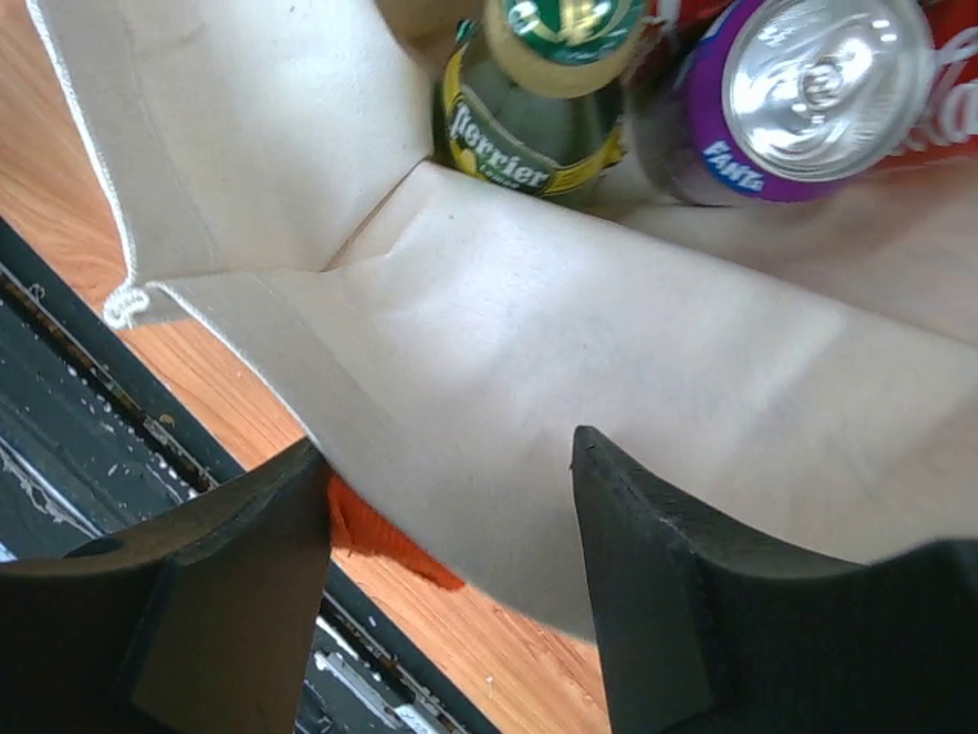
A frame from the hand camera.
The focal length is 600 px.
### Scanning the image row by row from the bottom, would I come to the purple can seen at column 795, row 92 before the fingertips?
No.

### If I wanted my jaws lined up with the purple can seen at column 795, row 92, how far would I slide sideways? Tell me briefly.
Roughly 9.3 cm to the right for the purple can seen at column 795, row 92.

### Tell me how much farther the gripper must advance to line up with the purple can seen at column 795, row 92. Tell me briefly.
8.2 cm ahead.

